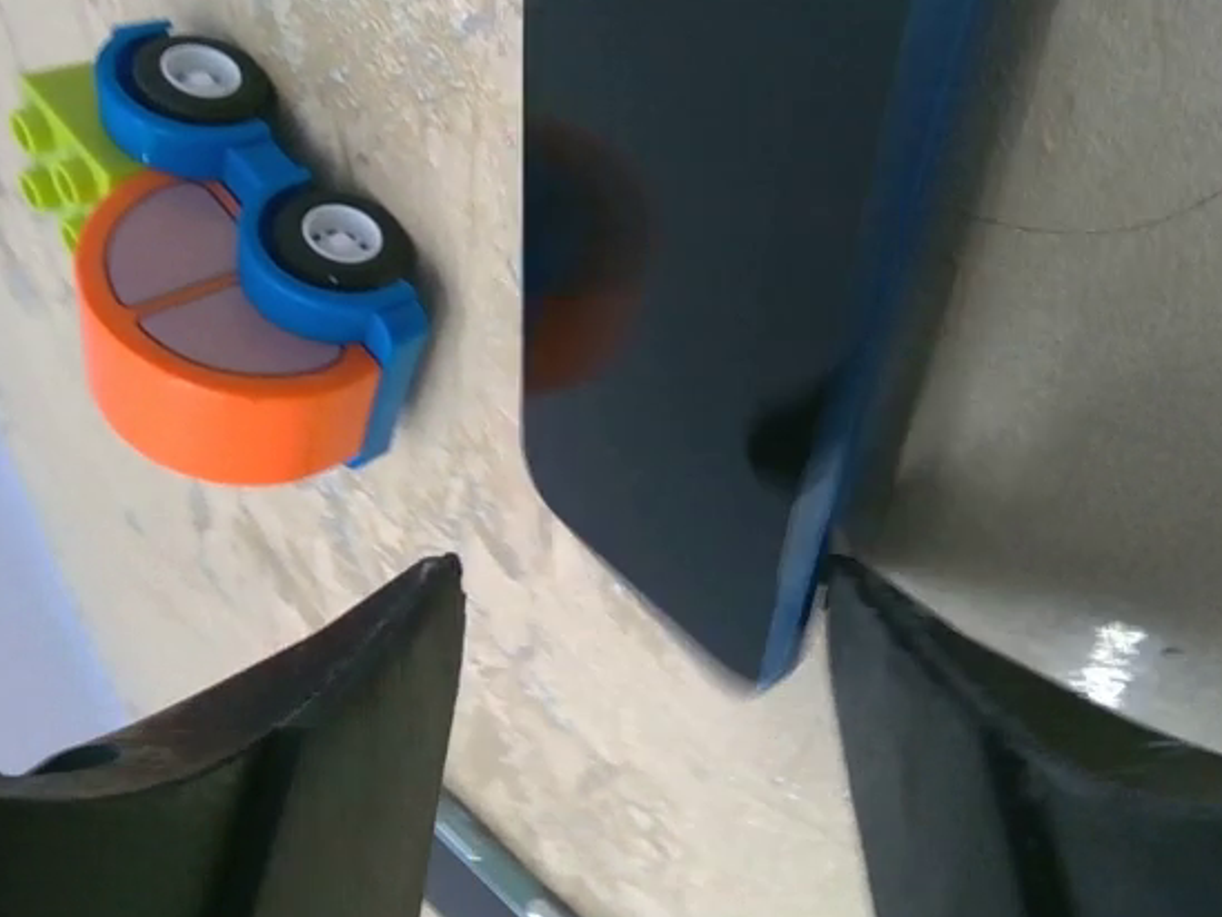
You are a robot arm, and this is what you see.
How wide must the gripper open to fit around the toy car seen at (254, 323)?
Roughly 5.5 centimetres.
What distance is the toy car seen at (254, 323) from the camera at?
Roughly 17.8 centimetres.
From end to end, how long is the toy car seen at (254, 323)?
Roughly 9.8 centimetres.
